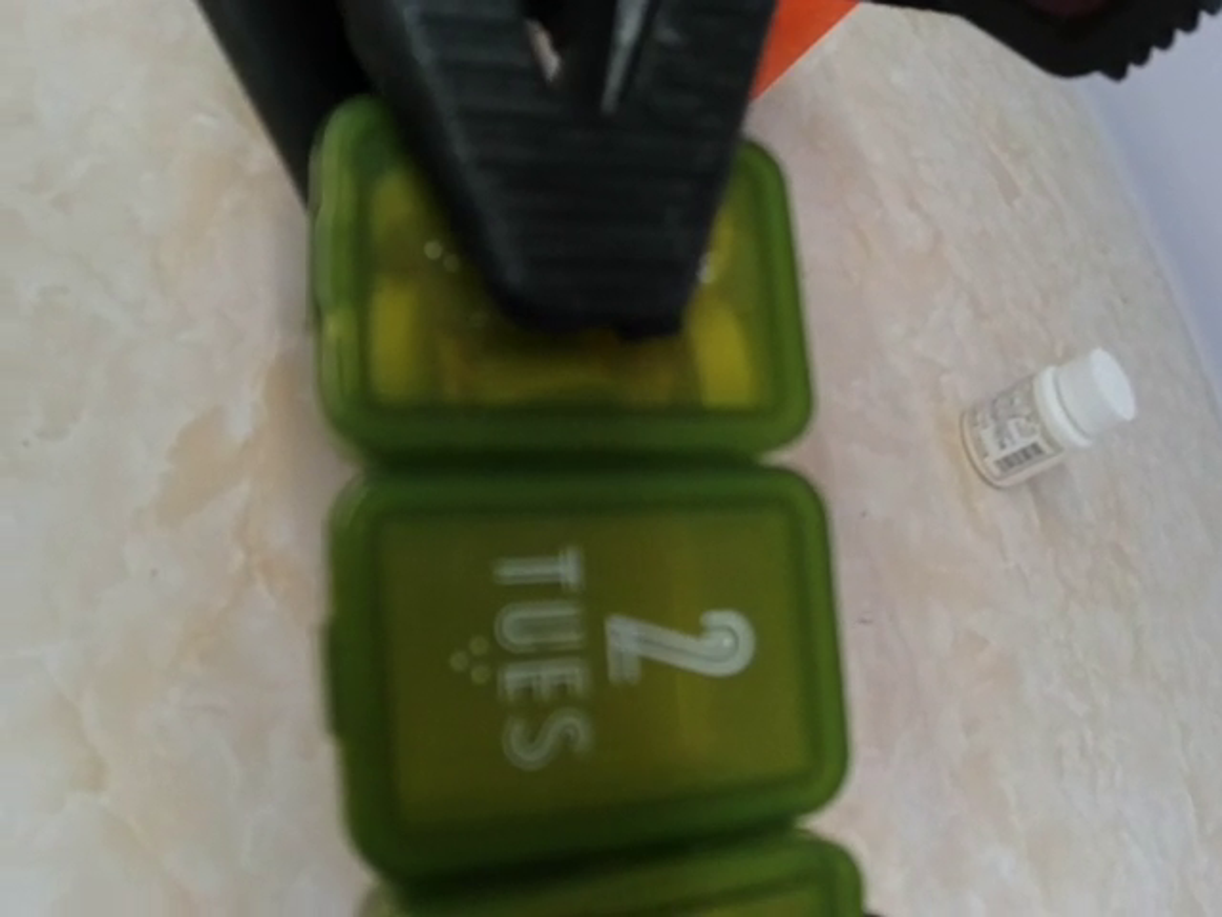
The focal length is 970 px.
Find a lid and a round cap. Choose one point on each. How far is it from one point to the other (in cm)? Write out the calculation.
Lid: pixel (583, 663), depth ≈ 6.9 cm
Round cap: pixel (1093, 383), depth ≈ 31.4 cm
Offset across the image ≈ 17.6 cm
Depth offset = 31.4 - 6.9 = 24.5 cm
Total distance = sqrt(offset across the image^2 + depth offset^2) = sqrt(17.6^2 + 24.5^2) = 30.2 cm
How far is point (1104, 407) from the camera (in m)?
0.312
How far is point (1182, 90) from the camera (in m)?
0.598
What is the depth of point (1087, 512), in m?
0.393
